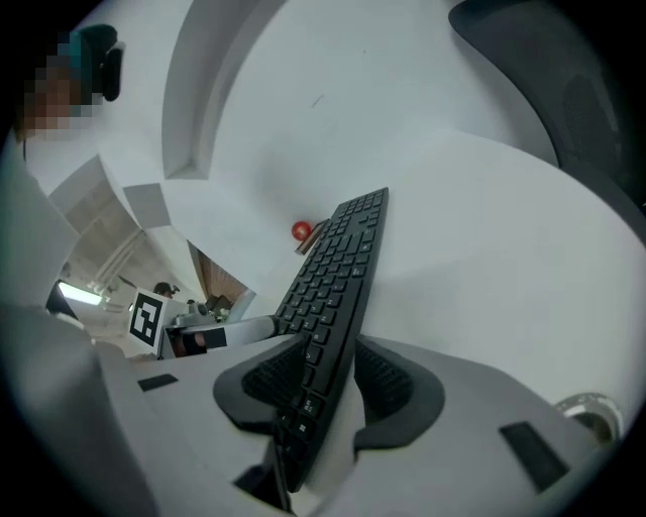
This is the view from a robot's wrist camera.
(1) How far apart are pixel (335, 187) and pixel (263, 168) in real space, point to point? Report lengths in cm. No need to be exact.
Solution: Best guess: 29 cm.
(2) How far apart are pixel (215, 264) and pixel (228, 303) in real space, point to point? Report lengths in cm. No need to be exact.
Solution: Best guess: 123 cm.
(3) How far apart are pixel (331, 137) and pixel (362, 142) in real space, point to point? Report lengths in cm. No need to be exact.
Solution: Best guess: 9 cm.
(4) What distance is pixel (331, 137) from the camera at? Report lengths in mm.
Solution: I'd estimate 377 mm.
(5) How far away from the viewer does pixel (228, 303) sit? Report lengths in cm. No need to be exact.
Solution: That's 248 cm.
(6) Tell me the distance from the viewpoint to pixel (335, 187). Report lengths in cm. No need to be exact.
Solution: Looks like 49 cm.
